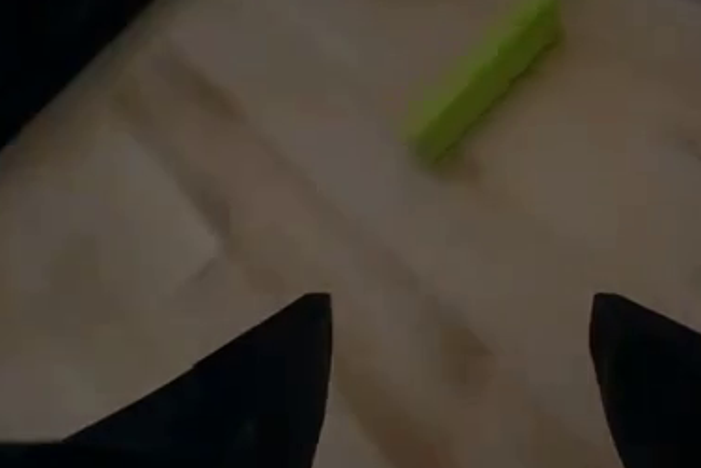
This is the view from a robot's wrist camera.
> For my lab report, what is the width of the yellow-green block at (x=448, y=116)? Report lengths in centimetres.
2.0 centimetres
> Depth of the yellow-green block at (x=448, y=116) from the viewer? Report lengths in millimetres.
223 millimetres
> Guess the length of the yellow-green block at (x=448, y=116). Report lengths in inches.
3.0 inches
